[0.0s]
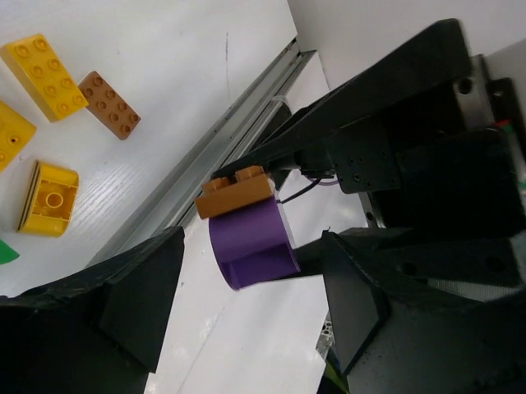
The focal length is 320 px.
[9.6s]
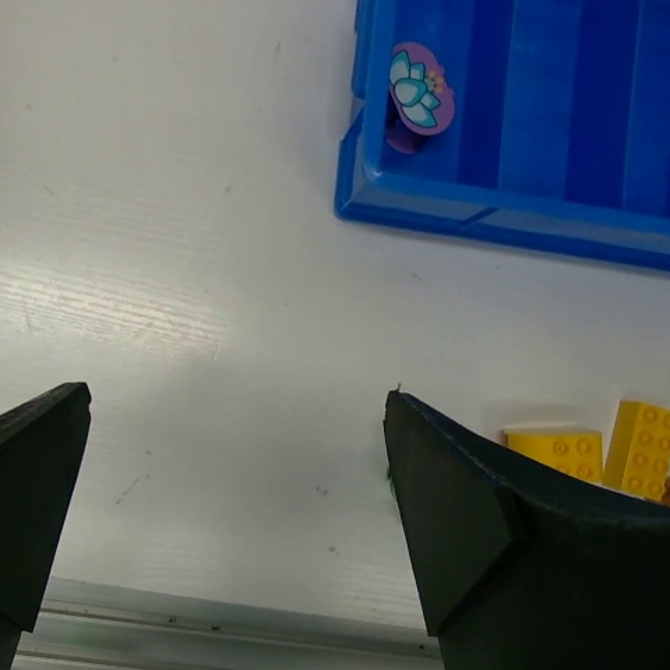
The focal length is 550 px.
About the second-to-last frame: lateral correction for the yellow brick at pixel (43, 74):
7 inches left
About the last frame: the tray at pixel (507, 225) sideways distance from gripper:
7 inches right
